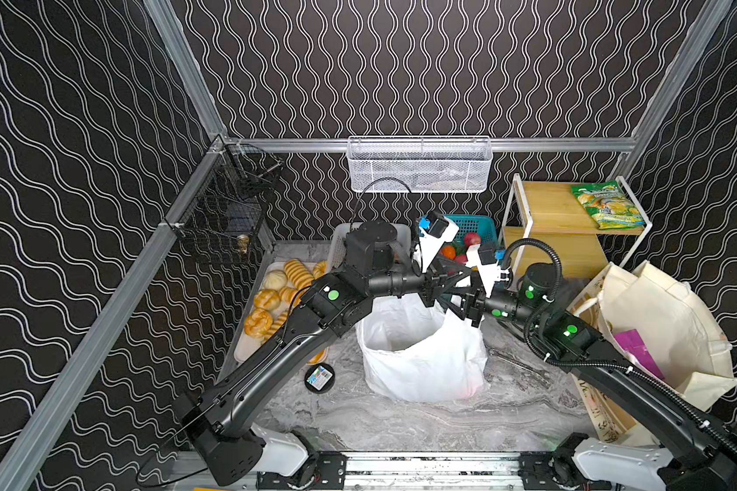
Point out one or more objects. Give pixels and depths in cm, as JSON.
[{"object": "purple snack bag", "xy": [631, 340], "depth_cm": 80.5}, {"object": "green yellow snack bag", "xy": [610, 208], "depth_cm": 80.0}, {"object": "round bread bun", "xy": [260, 322], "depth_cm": 96.4}]
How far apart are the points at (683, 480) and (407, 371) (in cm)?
49.2
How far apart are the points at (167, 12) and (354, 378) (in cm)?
95.3
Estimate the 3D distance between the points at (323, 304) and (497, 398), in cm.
61.7
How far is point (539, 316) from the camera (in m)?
0.536
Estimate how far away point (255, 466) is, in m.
0.469
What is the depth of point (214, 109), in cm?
87.8
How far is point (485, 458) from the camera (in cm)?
78.8
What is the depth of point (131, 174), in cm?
64.3
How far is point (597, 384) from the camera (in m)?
0.495
